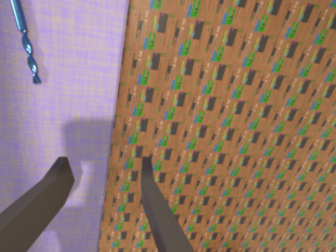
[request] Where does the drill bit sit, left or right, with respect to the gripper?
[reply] Left
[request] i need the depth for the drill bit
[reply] Roughly 125 millimeters
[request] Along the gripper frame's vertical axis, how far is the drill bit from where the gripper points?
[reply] 86 millimeters up
